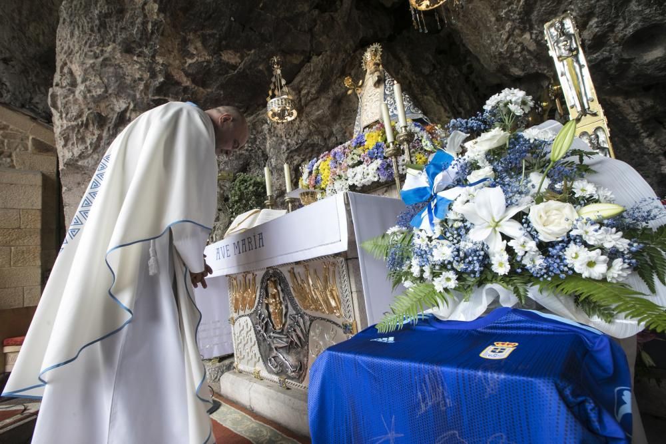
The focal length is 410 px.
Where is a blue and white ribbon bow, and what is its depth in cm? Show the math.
Pixel: (432, 190)
Edge pixels: (417, 227), (448, 153)
Apparent size = √((448 - 417)² + (227 - 153)²) = 80 px
True size ≈ 24.4 cm
Depth = focal length · true size / apparent size = 410 · 24.4 / 80 = 125.0 cm
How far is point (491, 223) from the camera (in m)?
1.06
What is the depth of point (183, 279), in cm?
153.4
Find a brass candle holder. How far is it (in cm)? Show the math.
Pixel: (399, 150)
Edge pixels: (398, 193), (403, 126)
Apparent size = √((403 - 398)² + (193 - 126)²) = 67 px
True size ≈ 30.3 cm
Depth = focal length · true size / apparent size = 410 · 30.3 / 67 = 185.4 cm
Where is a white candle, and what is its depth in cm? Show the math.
Pixel: (399, 104)
Edge pixels: (396, 82), (403, 126)
Apparent size = √((403 - 396)² + (126 - 82)²) = 45 px
True size ≈ 20.5 cm
Depth = focal length · true size / apparent size = 410 · 20.5 / 45 = 186.8 cm
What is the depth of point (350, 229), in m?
1.50
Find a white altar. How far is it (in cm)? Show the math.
Pixel: (293, 298)
Edge pixels: (223, 394), (367, 194)
Apparent size = √((367 - 223)² + (394 - 194)²) = 246 px
True size ≈ 118.8 cm
Depth = focal length · true size / apparent size = 410 · 118.8 / 246 = 198.0 cm
